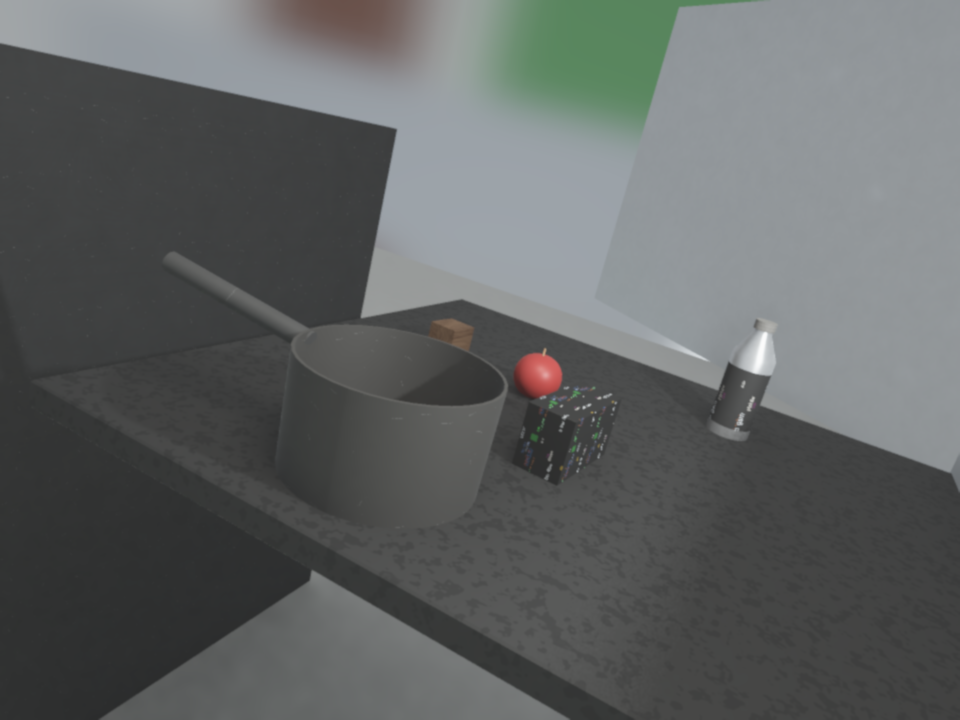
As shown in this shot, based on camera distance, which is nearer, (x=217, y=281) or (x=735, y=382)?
(x=217, y=281)

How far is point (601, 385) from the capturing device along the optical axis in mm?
1134

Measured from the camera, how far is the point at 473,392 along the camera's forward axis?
0.729m

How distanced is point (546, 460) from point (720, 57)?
5508 mm

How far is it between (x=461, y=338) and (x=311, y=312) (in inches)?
19.10

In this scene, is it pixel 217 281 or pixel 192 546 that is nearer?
pixel 217 281

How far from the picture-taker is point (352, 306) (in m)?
1.574

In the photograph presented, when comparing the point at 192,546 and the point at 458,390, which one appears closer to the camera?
the point at 458,390

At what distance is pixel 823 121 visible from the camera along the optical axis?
4552 mm

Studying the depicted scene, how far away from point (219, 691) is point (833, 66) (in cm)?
484.0

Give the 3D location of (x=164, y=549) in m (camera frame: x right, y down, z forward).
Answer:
(-0.578, 0.347, 1.311)

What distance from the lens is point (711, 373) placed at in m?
4.921

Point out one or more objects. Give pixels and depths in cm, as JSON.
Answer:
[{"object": "bottle", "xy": [744, 383], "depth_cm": 101.0}, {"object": "block", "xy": [452, 332], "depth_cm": 106.8}]

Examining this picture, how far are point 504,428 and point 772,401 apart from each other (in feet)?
13.666

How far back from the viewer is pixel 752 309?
4.942m

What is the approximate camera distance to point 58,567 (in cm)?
111.4

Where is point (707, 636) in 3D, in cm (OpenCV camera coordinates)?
(17.9, 21.8, 56.3)

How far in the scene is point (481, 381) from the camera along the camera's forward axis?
719 mm
